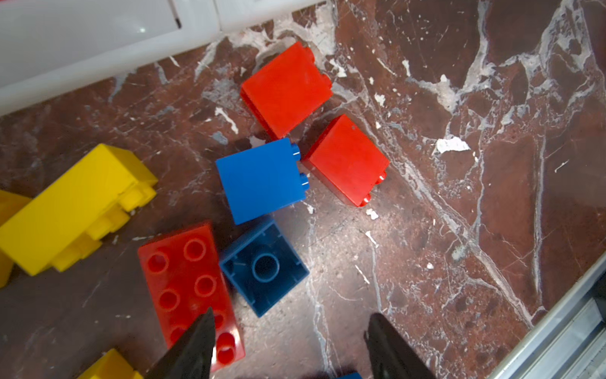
is the long red brick located at <187, 283> nearer to camera compared to the point at <484, 8>
Answer:
Yes
If you measured straight from the long red brick located at <187, 283> to the point at <396, 197> with a ruler, what would you get in m? No need to be exact.
Answer:
Around 0.13 m
Please verify whether the lens is less than 0.19 m from the point at <99, 91>.
Answer:
Yes
Taking 0.08 m as the threshold, is the point at <396, 197> beyond it from the camera?
Answer:
Yes
Can you tell how far the point at <0, 374> is from the camera in m? No need to be exact.
Answer:
Around 0.11 m
